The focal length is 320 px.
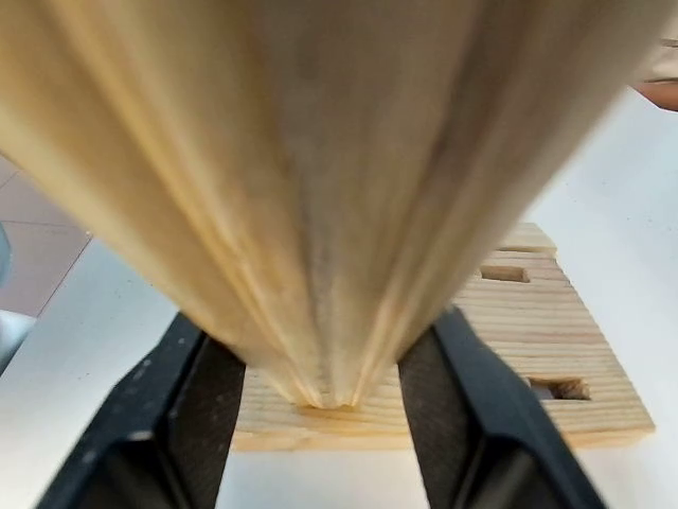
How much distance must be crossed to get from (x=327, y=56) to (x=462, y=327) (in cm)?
5.5

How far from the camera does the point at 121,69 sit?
40mm

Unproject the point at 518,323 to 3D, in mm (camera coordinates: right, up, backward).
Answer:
(91, -25, -159)

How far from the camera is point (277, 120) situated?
1.63 inches

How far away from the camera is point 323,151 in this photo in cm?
4.3

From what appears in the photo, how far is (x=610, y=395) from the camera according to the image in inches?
5.63

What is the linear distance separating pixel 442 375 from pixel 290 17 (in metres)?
0.060

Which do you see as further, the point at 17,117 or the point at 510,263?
the point at 510,263

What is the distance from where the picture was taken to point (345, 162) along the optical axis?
0.145ft

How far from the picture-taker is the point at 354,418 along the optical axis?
0.119m

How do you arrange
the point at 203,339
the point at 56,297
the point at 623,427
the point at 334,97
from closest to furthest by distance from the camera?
the point at 334,97 < the point at 203,339 < the point at 623,427 < the point at 56,297

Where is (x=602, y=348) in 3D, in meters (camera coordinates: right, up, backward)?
(0.130, -0.037, -0.156)

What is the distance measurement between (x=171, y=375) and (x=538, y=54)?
7.4cm

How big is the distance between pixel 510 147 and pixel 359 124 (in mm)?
22

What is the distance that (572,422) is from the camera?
0.135m

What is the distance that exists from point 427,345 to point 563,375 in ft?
0.393

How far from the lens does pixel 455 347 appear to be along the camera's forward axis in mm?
63

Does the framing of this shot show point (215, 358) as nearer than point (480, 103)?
No

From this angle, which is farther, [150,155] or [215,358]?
[215,358]

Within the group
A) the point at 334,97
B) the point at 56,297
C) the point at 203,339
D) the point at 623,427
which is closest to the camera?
the point at 334,97

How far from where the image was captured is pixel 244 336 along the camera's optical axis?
0.068 metres

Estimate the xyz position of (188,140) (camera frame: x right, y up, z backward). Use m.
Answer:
(-0.020, 0.018, -0.044)
